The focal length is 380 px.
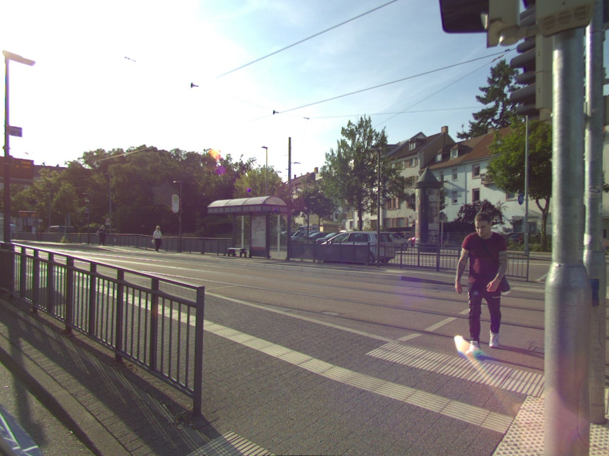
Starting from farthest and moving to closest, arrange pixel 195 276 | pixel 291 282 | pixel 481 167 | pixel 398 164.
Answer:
1. pixel 398 164
2. pixel 481 167
3. pixel 195 276
4. pixel 291 282

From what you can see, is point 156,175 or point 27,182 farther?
point 156,175

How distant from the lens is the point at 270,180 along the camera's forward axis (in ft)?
123

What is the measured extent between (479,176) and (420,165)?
10218 millimetres

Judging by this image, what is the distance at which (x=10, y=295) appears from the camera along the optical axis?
697cm

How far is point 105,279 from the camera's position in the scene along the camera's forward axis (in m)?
8.97

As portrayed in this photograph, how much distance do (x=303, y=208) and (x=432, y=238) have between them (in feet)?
44.2

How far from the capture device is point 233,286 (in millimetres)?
10276

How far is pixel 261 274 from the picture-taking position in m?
13.1

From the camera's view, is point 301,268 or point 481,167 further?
point 481,167

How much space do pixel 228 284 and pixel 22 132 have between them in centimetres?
585

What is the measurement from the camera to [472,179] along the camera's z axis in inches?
1844

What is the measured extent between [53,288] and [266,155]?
27.1 meters

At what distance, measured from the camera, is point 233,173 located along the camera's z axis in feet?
183

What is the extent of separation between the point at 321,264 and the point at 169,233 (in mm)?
36433

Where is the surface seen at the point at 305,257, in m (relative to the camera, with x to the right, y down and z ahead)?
(0.06, 1.31, 17.61)

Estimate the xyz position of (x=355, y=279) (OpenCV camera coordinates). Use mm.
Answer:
(1588, 1584, 11897)

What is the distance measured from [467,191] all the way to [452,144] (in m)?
10.9

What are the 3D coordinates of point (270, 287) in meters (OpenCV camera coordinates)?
(-0.91, 1.54, 10.14)

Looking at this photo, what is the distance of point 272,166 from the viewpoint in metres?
48.4

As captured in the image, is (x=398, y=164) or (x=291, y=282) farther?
(x=398, y=164)

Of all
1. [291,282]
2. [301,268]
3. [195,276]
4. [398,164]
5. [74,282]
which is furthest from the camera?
[398,164]

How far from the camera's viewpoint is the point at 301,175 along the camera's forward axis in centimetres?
3537
